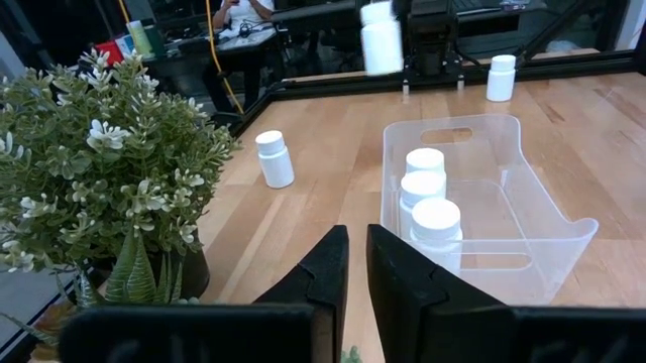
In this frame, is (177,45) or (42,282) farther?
(177,45)

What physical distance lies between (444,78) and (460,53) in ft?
0.319

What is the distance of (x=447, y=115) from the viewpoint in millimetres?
574

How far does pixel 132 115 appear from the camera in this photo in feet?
0.740

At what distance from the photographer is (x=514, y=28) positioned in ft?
3.133

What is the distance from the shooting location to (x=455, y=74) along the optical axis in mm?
666

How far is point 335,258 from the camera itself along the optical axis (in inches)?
3.11

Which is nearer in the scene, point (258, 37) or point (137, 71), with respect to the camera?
point (137, 71)

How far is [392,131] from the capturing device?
374 millimetres

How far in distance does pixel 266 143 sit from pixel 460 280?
0.383 m

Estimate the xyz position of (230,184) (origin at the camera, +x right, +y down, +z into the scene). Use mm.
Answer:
(-144, -1, 494)

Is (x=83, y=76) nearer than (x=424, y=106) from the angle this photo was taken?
Yes

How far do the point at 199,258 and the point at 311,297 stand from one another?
28.0cm

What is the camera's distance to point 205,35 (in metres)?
2.240

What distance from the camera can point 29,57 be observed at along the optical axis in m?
3.550

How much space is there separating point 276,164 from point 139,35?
2263 mm

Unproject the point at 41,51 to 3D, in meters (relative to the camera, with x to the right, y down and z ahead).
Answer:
(-3.079, -1.445, 3.511)
